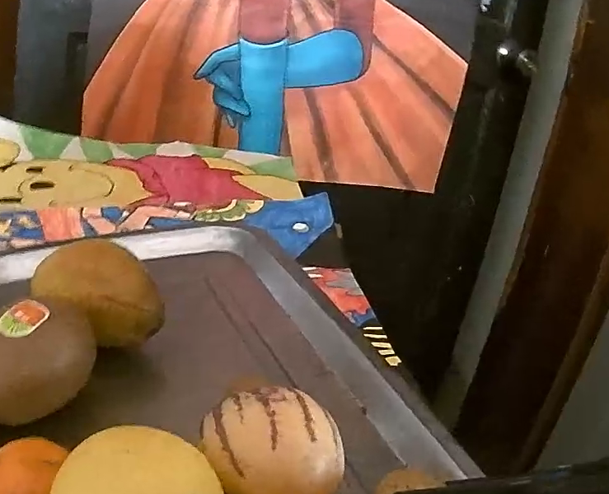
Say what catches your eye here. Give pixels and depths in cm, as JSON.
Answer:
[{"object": "tray", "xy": [280, 277], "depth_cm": 36.6}, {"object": "striped melon", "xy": [270, 447], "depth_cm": 18.3}]

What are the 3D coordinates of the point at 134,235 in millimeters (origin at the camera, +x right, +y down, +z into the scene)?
(-110, -10, 392)

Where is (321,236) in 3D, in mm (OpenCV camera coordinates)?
(12, -7, 436)

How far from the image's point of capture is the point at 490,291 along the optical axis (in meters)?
1.10

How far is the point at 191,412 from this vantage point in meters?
0.26

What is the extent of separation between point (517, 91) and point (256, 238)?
2.606ft

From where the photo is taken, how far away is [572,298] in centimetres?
85.6

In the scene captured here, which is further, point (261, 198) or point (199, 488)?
point (261, 198)

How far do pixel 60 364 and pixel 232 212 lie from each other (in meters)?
0.23

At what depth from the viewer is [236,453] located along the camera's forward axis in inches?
7.19

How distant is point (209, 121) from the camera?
0.89 m

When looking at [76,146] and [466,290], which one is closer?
[76,146]

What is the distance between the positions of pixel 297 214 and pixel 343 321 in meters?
0.15

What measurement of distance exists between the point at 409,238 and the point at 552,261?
0.873ft

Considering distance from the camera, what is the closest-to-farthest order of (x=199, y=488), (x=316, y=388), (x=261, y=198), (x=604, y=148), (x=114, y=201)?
(x=199, y=488)
(x=316, y=388)
(x=114, y=201)
(x=261, y=198)
(x=604, y=148)

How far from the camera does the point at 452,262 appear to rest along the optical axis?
3.728 feet

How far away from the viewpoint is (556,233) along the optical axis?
3.002ft

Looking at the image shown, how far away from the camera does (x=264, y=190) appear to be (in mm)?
592
